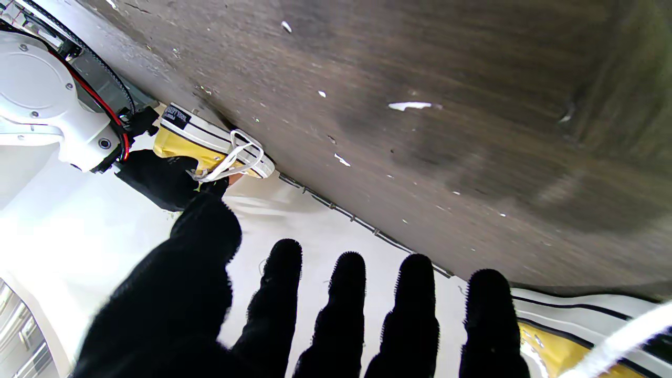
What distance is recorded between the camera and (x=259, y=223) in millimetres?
568

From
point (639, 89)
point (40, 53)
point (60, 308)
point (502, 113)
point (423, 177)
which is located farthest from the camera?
point (60, 308)

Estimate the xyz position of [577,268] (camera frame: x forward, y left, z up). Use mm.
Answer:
(158, -141, -35)

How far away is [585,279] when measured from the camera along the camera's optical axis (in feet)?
0.550

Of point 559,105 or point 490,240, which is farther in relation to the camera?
point 490,240

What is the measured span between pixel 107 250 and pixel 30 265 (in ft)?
0.683

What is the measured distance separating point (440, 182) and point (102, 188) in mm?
770

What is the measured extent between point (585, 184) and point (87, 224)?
0.824m

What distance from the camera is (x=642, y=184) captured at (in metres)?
0.079

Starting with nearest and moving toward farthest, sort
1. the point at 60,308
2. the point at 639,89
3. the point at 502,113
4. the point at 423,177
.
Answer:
the point at 639,89, the point at 502,113, the point at 423,177, the point at 60,308

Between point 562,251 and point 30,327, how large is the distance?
89.2 centimetres

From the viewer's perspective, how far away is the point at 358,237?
51.7cm

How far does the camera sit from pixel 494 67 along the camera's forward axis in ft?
0.240

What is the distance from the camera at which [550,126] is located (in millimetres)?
79

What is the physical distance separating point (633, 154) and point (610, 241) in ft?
0.207

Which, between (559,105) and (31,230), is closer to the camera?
(559,105)

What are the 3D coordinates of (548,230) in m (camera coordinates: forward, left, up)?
(0.139, -0.109, -0.013)

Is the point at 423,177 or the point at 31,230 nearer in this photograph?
the point at 423,177

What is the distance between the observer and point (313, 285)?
505 millimetres

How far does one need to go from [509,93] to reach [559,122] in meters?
0.015

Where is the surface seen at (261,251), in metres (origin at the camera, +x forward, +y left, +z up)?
(0.548, 0.121, -0.091)

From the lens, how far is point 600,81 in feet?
0.197

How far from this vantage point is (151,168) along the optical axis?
1.236 ft
